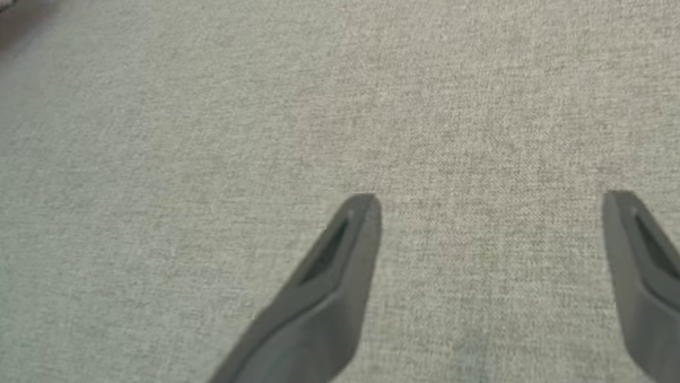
- In this image, is the point at (415, 330) over 4.1 inches away from the camera? True or false?
= true
- Give me the direct distance from the point at (26, 177) to the point at (241, 261). Answer in inches. Just the number.
= 5.9
- Quick one: depth of the point at (32, 92)? Answer in inches. Just the number.
= 13.3
- Checking: how far is the point at (225, 159) from my camera right now? Answer in inches. Just the number.
= 8.7
